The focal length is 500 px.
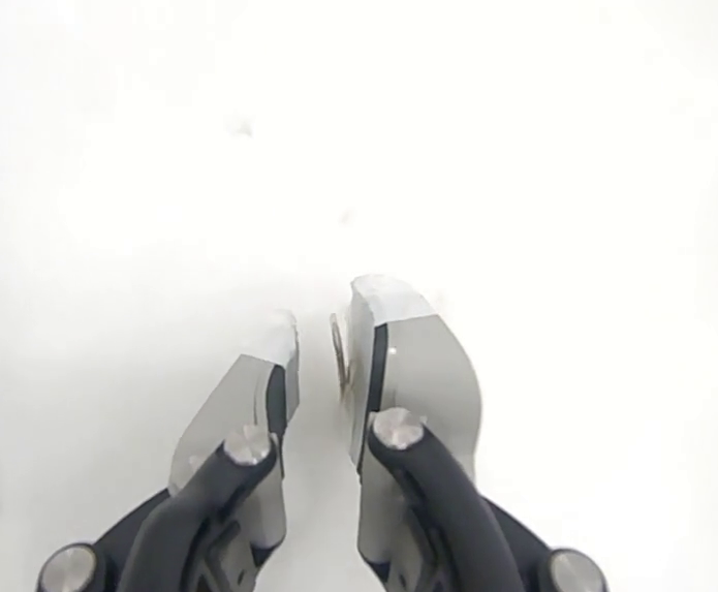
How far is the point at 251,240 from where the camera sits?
13.9 cm

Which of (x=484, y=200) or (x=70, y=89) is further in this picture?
(x=484, y=200)

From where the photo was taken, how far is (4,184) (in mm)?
121

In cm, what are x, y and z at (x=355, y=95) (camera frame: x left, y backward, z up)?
(0.1, -15.6, 6.2)

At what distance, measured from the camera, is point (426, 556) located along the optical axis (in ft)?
0.25

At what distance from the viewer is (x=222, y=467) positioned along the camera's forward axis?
0.261 ft

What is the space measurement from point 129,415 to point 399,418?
76 millimetres

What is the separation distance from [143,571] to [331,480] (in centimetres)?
7.9

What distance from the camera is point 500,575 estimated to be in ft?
0.22

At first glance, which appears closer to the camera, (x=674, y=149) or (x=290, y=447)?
(x=290, y=447)

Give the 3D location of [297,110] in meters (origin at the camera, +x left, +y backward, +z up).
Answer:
(0.019, -0.149, 0.056)

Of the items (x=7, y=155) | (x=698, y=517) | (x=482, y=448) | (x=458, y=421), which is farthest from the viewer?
(x=698, y=517)

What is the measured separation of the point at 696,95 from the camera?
0.20 meters

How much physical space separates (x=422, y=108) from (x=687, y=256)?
0.369 ft

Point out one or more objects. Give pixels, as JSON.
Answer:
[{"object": "small metal key", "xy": [343, 356]}]

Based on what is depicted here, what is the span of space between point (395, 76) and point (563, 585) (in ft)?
0.47

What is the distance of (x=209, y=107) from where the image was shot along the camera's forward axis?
14.1cm

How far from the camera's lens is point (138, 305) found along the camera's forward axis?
0.417 ft
